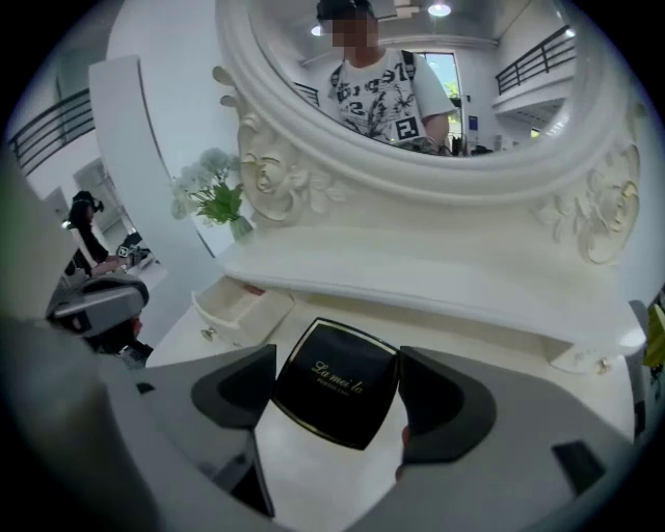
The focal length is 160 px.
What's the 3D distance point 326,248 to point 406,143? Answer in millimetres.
166

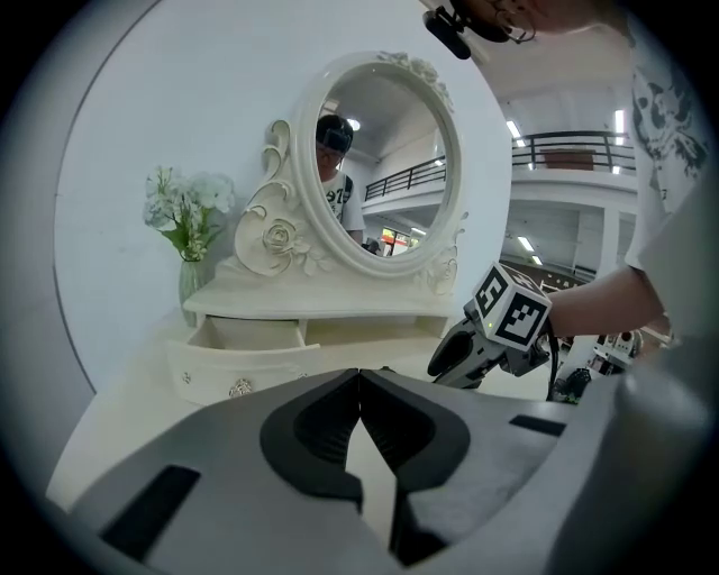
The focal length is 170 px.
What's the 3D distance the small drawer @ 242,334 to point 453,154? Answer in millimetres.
758

